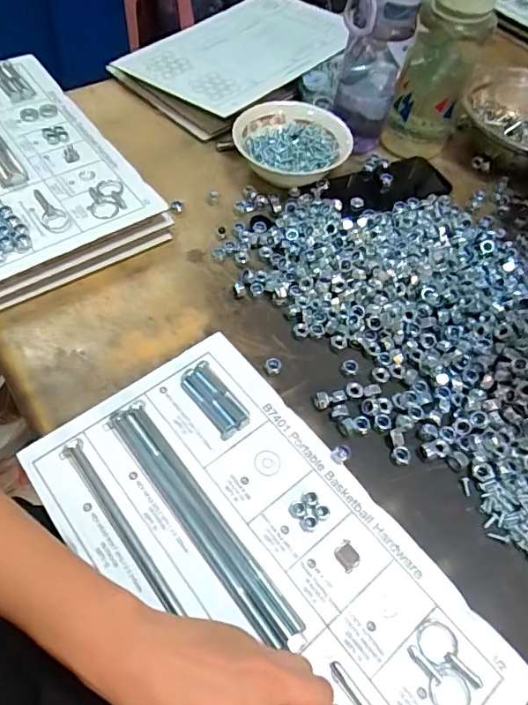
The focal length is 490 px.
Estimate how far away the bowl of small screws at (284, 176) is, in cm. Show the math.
Edges: (233, 143), (353, 143)
True size ≈ 15.5 cm
Size in the image = 353 − 233 = 120 px
Distance = focal length × true size / size in the image = 490 × 15.5 / 120 = 63.3 cm
